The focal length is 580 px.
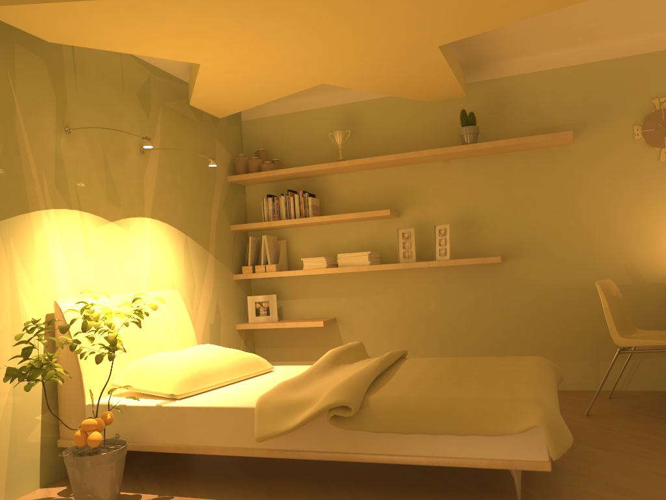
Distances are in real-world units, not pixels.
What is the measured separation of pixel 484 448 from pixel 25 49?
2819 mm

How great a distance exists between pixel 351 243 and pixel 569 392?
6.34ft

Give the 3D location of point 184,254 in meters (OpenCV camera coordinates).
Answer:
(-1.04, 0.03, 4.04)

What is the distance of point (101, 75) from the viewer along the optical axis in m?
3.38

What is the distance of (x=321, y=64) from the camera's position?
132 inches

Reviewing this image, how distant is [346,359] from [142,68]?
2283 millimetres

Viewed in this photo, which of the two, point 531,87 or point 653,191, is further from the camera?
point 531,87

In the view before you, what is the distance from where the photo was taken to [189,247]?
13.5 ft

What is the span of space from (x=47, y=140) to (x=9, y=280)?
2.47 ft

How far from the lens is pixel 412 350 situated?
4465 mm

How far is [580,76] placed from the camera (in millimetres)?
4093

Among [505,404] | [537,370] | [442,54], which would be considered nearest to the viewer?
[505,404]

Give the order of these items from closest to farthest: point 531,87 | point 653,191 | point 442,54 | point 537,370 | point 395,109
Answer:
point 537,370, point 442,54, point 653,191, point 531,87, point 395,109

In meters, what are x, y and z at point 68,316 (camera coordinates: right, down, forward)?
(-1.32, 0.33, 2.88)

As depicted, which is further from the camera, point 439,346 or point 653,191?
point 439,346

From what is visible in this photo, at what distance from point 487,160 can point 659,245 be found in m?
1.29

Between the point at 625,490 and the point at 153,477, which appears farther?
the point at 153,477

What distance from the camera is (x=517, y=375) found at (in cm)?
259

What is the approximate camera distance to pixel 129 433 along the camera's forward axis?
8.85 feet

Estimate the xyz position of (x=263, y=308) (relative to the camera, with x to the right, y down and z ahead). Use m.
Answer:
(-0.56, 0.47, 4.67)

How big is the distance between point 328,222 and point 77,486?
2.70 metres

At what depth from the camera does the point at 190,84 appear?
3.80 meters

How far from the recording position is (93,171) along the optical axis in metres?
3.26
